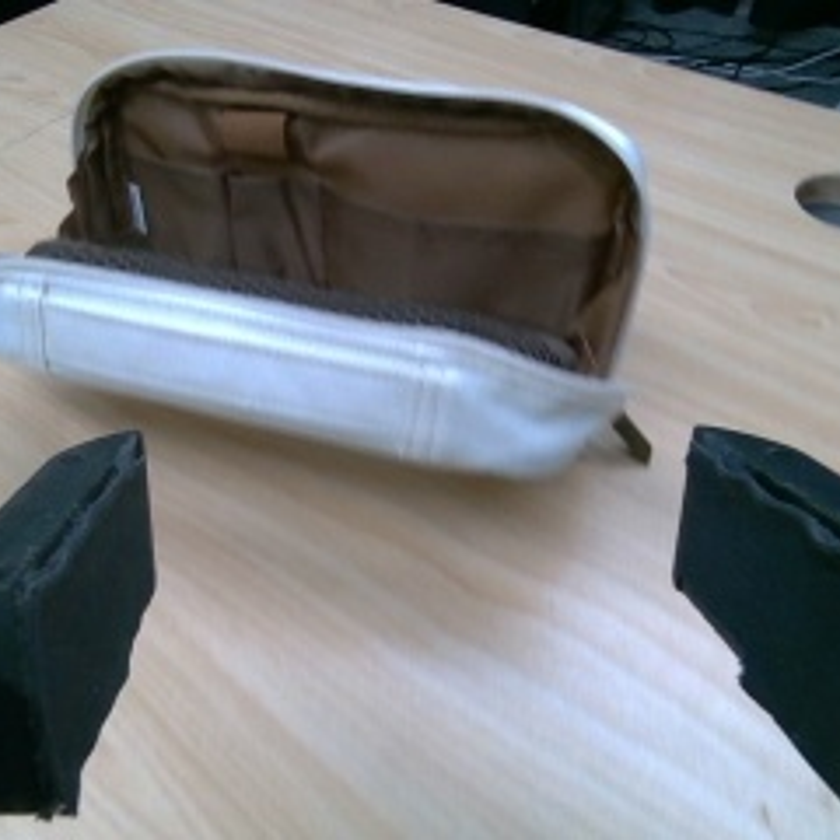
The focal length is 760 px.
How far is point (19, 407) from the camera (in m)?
0.304
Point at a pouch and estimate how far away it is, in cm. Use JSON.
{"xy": [337, 267], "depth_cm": 30.7}
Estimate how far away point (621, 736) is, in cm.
21.3
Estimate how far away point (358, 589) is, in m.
0.246
